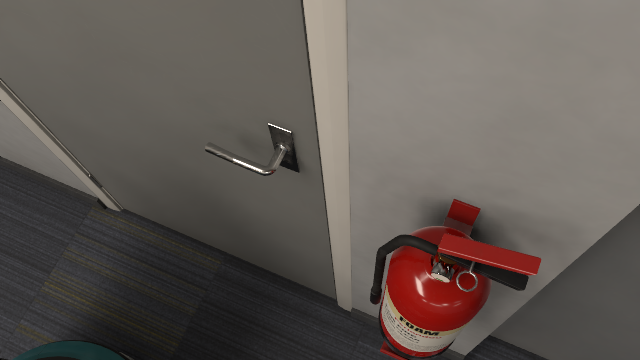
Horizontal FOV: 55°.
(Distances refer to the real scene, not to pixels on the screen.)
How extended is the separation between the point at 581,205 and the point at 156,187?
115.7 cm

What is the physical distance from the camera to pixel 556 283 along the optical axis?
1.263 m

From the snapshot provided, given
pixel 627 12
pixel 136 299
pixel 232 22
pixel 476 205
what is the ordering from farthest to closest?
pixel 136 299
pixel 476 205
pixel 232 22
pixel 627 12

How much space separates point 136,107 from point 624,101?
0.859 meters

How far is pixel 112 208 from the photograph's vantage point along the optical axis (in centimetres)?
206.9

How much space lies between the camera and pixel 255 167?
973mm

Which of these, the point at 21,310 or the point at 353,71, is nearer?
the point at 353,71

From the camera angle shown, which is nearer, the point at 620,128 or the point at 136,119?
the point at 620,128

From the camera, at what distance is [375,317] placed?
180.9 cm

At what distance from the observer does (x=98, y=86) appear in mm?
1131

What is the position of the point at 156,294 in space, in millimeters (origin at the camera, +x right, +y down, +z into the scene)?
(-520, 364, 1953)

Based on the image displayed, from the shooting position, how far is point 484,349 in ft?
6.014

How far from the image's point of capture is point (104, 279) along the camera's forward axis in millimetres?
1982

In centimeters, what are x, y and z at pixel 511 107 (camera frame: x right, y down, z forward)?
(19.5, -7.4, 62.4)

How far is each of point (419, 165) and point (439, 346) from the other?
1.198 ft

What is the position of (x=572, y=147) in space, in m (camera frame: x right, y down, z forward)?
(0.264, -0.034, 0.641)

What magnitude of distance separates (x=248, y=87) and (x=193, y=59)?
8.7 cm

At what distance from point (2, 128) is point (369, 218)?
1.168m

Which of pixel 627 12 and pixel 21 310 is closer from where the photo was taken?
pixel 627 12

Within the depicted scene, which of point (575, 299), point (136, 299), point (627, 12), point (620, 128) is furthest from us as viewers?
point (136, 299)

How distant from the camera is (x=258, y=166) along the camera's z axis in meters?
0.973

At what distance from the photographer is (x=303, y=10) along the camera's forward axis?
0.663 meters

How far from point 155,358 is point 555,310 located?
1167 mm
